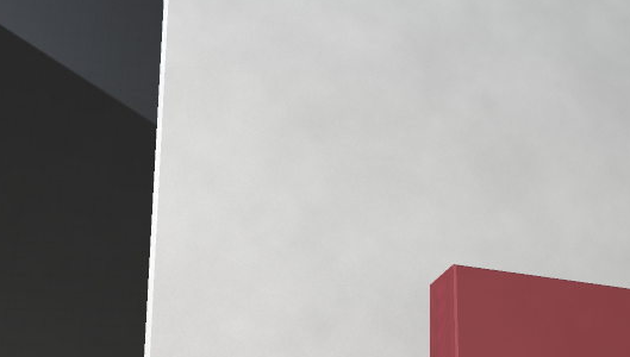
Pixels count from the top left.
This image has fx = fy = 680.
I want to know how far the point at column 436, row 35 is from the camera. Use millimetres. 338mm or so.
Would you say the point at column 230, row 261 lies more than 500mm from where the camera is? no
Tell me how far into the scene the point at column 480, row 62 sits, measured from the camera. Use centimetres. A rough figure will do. Somewhere near 34cm.
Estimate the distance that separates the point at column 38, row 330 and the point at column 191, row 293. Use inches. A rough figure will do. 27in
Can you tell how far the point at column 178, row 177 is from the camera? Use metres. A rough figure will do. The depth is 0.27m.
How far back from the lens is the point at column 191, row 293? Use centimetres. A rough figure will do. The camera is 25cm from the point at column 191, row 293.
